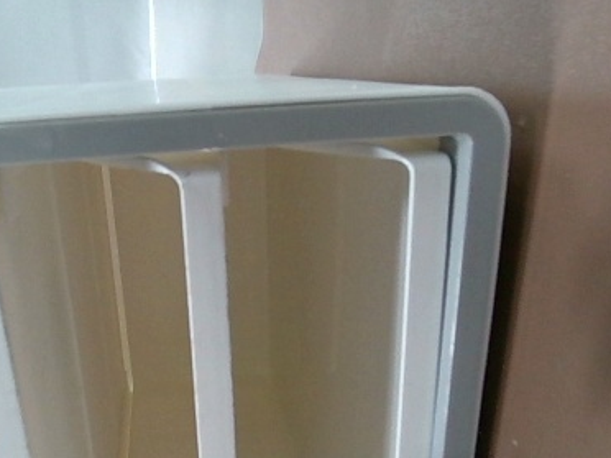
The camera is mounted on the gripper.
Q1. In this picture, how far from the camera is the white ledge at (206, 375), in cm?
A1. 18.8 centimeters

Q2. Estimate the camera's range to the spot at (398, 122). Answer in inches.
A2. 7.2 inches

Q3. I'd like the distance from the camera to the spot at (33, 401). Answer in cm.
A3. 19.8 centimeters

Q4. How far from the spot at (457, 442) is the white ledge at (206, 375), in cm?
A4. 8.7 centimeters

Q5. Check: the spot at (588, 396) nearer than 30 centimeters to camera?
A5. yes

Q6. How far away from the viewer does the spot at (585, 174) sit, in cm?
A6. 16.8 centimeters

